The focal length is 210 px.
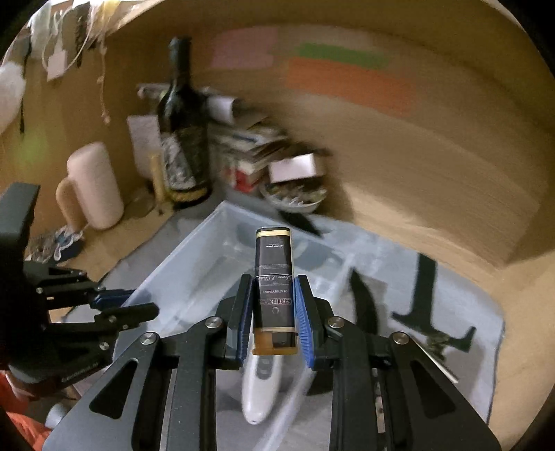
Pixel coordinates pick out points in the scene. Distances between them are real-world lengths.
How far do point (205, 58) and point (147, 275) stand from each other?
44.2cm

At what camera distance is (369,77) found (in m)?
0.236

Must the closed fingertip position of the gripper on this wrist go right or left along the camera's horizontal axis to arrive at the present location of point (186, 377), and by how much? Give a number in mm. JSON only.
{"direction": "left", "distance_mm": 27}

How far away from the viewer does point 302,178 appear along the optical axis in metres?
0.347

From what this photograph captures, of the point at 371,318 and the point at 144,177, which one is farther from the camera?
the point at 144,177

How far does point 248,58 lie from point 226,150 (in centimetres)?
20.1

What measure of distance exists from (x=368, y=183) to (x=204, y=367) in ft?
1.184

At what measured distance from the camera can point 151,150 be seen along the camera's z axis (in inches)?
13.56

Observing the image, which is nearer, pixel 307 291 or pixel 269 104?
pixel 307 291

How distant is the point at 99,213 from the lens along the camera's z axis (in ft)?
0.947

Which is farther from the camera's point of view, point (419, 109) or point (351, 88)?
point (351, 88)

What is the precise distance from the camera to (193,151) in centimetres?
26.4

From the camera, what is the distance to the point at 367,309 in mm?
240

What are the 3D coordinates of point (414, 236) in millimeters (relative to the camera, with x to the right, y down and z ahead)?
(264, 12, 335)

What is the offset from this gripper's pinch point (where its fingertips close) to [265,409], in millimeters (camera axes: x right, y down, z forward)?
(-7, 120, 10)

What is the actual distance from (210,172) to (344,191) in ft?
0.773

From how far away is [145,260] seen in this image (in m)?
0.267

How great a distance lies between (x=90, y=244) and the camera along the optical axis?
28.5 cm

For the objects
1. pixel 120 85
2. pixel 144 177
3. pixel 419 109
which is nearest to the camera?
pixel 419 109

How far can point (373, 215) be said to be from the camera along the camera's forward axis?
0.363 m

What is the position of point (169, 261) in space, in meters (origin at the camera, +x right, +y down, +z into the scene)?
(-0.096, 0.029, 0.184)

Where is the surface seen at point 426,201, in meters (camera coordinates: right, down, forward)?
(0.261, -0.049, 0.290)

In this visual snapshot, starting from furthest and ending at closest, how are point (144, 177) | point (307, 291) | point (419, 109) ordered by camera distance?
point (144, 177), point (419, 109), point (307, 291)

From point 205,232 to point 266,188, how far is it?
15.1cm

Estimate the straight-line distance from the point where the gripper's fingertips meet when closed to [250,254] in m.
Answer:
0.155

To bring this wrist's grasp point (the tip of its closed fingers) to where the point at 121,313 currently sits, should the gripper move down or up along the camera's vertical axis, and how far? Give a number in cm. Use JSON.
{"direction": "down", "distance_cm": 2.7}

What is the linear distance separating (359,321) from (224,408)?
0.591ft
